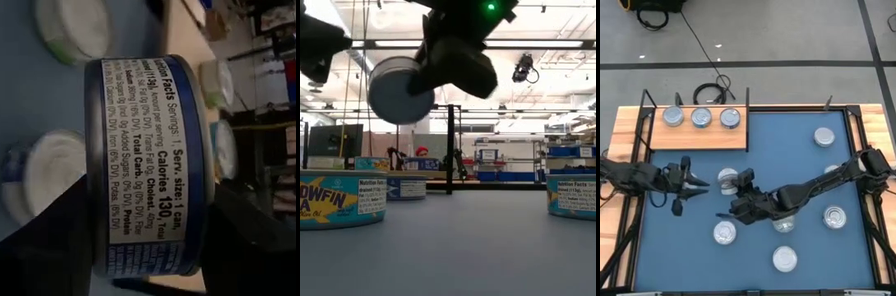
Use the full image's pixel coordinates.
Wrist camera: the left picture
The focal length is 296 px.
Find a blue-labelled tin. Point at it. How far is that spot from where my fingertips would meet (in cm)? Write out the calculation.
Where the fingertips would meet: pixel (137, 184), depth ≈ 10.9 cm
Blue-labelled tin: pixel (149, 165), depth ≈ 8.0 cm
Forward = object depth − fingertip depth = 8.0 − 10.9 = -2.9 cm
Right of the fingertips ≈ 0.1 cm
Down from the fingertips ≈ -1.0 cm
Total distance = √(forward² + right² + down²) = √((-2.9)² + 0.1² + (-1.0)²) = 3.1 cm
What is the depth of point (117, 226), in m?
0.081
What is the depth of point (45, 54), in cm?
27.7
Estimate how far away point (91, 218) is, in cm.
8.1
